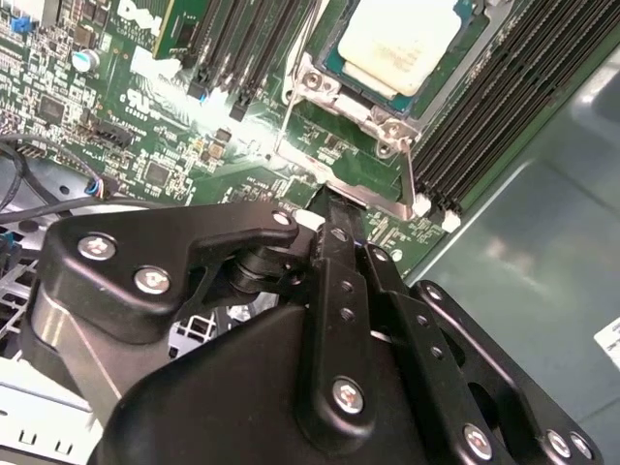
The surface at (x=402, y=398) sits 7.6 cm from the camera.
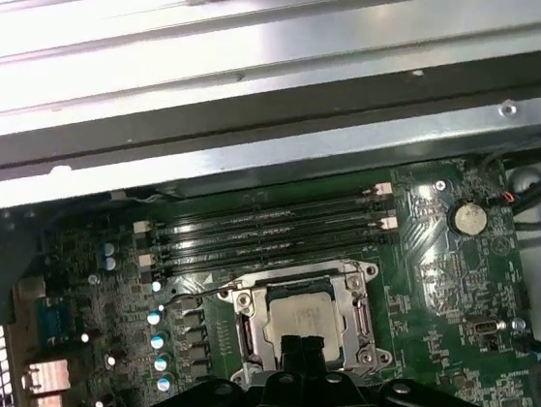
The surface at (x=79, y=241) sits 24.8 cm from the camera.
